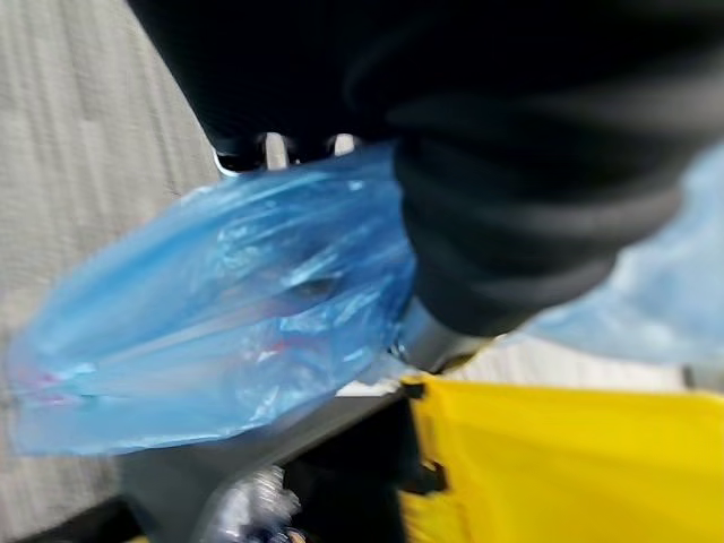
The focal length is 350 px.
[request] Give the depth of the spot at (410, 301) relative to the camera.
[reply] about 10.2 cm
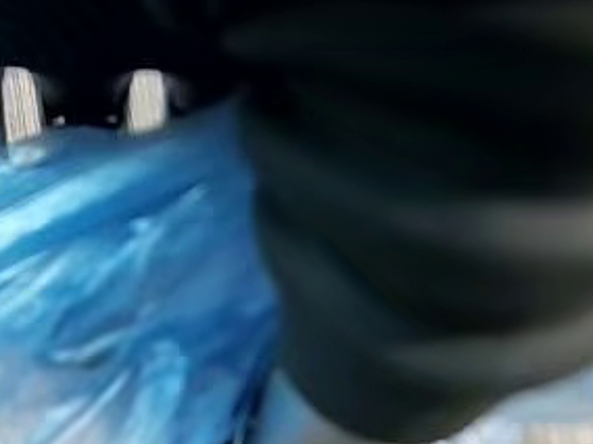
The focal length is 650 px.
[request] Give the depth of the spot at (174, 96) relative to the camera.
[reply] about 10.6 cm
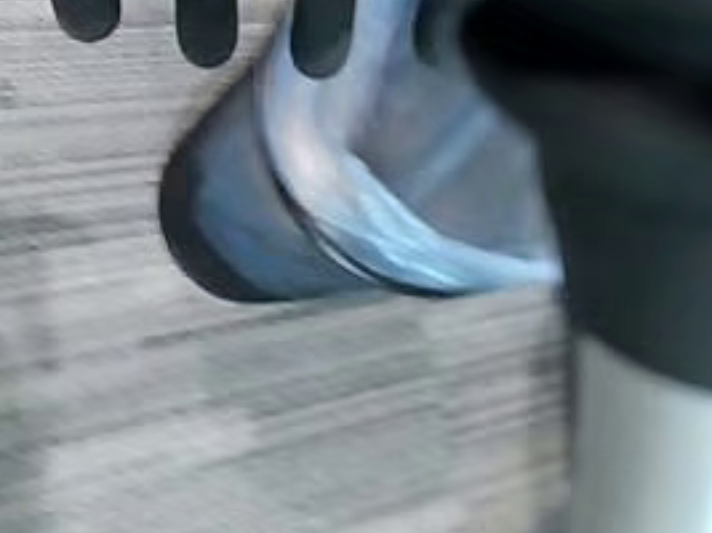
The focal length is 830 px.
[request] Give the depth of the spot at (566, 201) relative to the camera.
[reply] about 7.1 cm
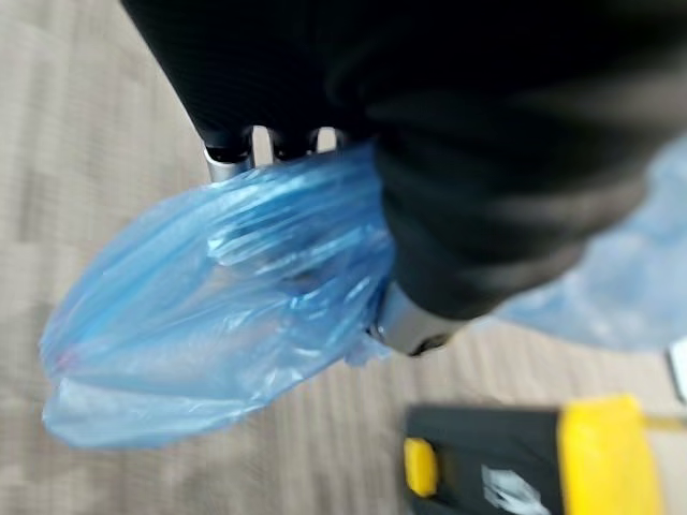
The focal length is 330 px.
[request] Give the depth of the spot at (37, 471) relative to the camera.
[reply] about 41.8 cm
